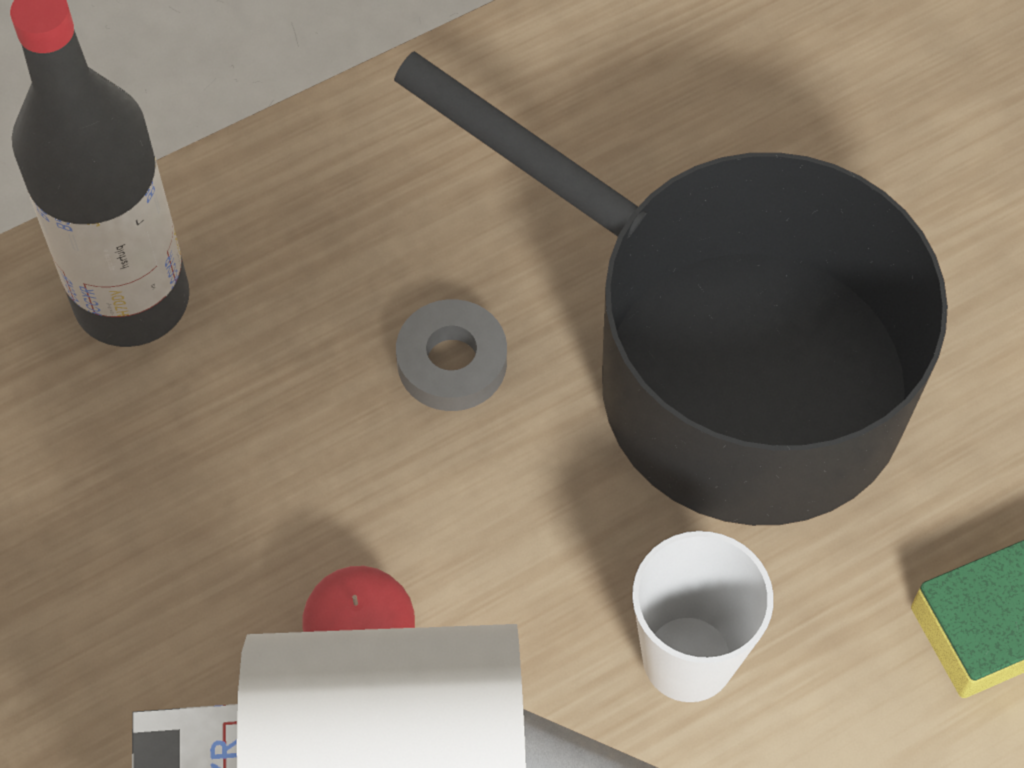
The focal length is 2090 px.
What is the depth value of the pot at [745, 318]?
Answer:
1.34 m
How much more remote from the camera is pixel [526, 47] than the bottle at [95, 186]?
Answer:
0.27 m
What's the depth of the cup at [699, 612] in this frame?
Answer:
1.24 m
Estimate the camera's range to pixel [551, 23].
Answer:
1.45 m
